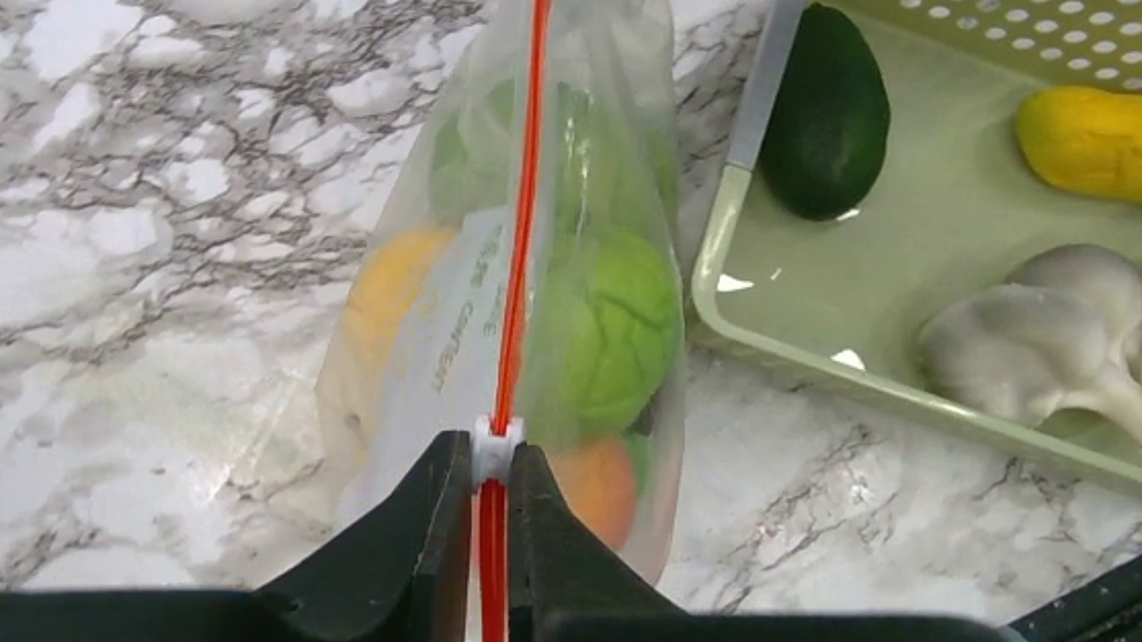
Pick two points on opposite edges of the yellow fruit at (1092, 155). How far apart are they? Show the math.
Actual span ≈ 4.7 cm
Edge pixels: (1089, 193), (1100, 91)
Span in pixels = √((1100 − 1089)² + (193 − 91)²) = 103 px
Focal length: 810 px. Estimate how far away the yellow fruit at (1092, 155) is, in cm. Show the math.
Depth = focal length × actual span ÷ span in pixels = 810 × 4.7 ÷ 103 = 37.0 cm
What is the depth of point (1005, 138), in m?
0.405
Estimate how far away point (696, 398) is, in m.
0.388
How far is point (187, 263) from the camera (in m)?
0.381
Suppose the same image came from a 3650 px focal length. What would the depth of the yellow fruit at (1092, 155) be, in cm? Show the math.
Depth = focal length × actual span ÷ span in pixels = 3650 × 4.7 ÷ 103 = 166.6 cm
